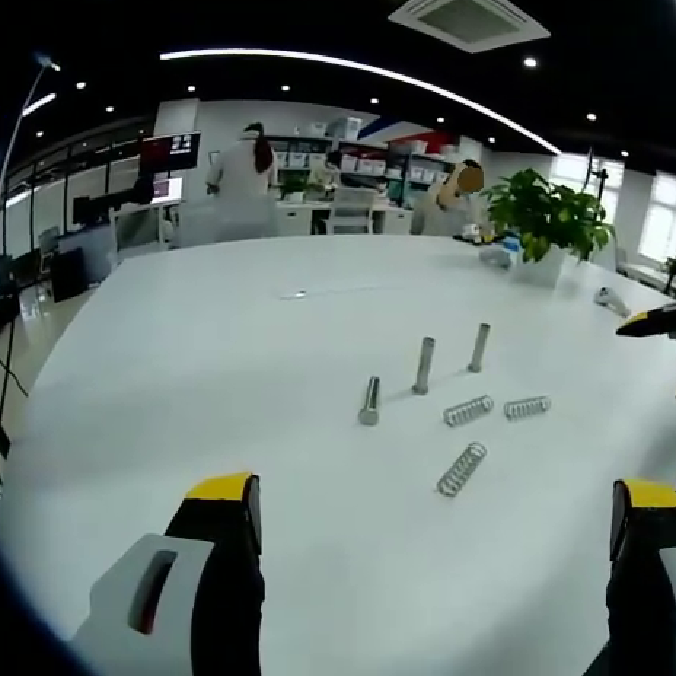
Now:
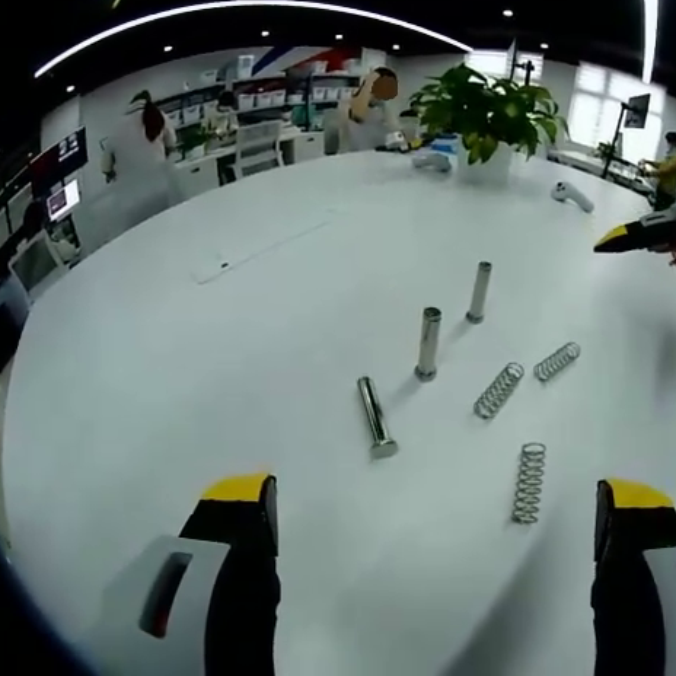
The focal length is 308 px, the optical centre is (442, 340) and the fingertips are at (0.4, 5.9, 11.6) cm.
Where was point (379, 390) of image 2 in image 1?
[381, 388]
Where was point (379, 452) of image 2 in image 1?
[364, 417]
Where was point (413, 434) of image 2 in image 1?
[393, 421]
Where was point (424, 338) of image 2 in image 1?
[422, 363]
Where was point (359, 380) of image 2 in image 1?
[371, 378]
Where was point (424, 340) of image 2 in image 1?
[422, 364]
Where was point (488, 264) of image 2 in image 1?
[488, 326]
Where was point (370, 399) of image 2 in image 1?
[373, 390]
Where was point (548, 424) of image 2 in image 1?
[499, 443]
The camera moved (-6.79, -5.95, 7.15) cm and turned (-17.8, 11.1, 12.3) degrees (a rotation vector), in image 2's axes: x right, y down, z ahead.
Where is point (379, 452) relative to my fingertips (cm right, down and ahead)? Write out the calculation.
In image 1: (364, 417)
Lens distortion: small
With the camera's turn undone = (364, 417) rotated by (17.8, -11.1, -12.3) degrees = (310, 344)
Parallax in y = 344 - 452 = -108 px
Pixels from centre = 344 - 340 = 4 px
Depth = (focal length · move down - pixels from centre · move ahead) / parallax = (308 · (-5.95) - 4 · 7.15) / (-108) = (-1832.6 - 28.6) / (-108) = -1861.2 / (-108) = 17.2 cm
Right of the camera ≈ -3.7 cm
Down from the camera ≈ 6.6 cm
Offset = (right, down, depth) - fingertips = (-3.7, 6.6, 17.2) - (0.4, 5.9, 11.6) = (-4.1, 0.7, 5.6) cm
If I closed now, would that point be between the fingertips? no
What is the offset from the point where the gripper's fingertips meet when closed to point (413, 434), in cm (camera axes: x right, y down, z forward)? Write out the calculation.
In image 1: (393, 421)
Lens distortion: small
With the camera's turn undone = (393, 421) rotated by (17.8, -11.1, -12.3) degrees = (341, 340)
Parallax in y = 340 - 434 = -94 px
Pixels from centre = 340 - 340 = 0 px
Depth = (focal length · move down - pixels from centre · move ahead) / parallax = (308 · (-5.95) - 0 · 7.15) / (-94) = (-1832.6 - 0) / (-94) = -1832.6 / (-94) = 19.5 cm
Right of the camera ≈ -1.9 cm
Down from the camera ≈ 6.2 cm
Offset = (right, down, depth) - fingertips = (-1.9, 6.2, 19.5) - (0.4, 5.9, 11.6) = (-2.3, 0.3, 7.9) cm
If I closed now, would that point be between the fingertips? no
